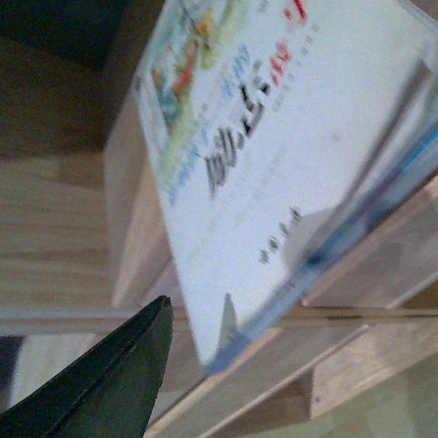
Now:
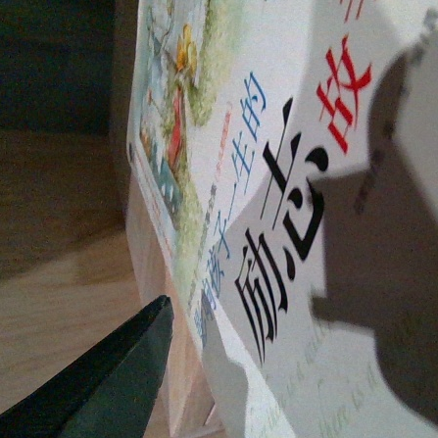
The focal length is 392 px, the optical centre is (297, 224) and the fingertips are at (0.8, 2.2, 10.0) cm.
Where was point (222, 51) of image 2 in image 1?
[231, 30]
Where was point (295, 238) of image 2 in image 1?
[246, 127]
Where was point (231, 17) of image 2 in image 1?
[240, 14]
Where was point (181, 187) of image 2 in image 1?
[181, 106]
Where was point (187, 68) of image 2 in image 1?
[205, 33]
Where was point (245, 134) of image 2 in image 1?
[233, 76]
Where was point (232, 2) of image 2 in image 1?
[242, 6]
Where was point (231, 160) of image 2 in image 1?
[221, 89]
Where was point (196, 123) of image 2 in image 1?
[203, 67]
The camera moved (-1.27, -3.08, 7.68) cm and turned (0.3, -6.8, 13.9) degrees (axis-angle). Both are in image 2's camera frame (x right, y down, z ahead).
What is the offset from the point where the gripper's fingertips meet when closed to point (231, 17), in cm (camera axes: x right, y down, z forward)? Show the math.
In image 1: (240, 14)
Lens distortion: too large to triangulate
Depth ≈ 9.7 cm
Right of the camera = (x - centre x) * depth / focal length = (231 - 297) * 9.7 / 392 = -1.6 cm
Down from the camera = (y - centre y) * depth / focal length = (17 - 224) * 9.7 / 392 = -5.1 cm
Offset = (right, down, depth) - fingertips = (-1.6, -5.1, 9.7) - (0.8, 2.2, 10.0) = (-2.4, -7.3, -0.3) cm
Would the fingertips close on that exact spot? no
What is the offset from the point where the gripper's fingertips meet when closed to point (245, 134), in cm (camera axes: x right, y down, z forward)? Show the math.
In image 1: (233, 76)
Lens distortion: too large to triangulate
Depth ≈ 9.4 cm
Right of the camera = (x - centre x) * depth / focal length = (245 - 297) * 9.4 / 392 = -1.2 cm
Down from the camera = (y - centre y) * depth / focal length = (134 - 224) * 9.4 / 392 = -2.2 cm
Offset = (right, down, depth) - fingertips = (-1.2, -2.2, 9.4) - (0.8, 2.2, 10.0) = (-2.0, -4.4, -0.6) cm
Would the fingertips close on that exact spot? no
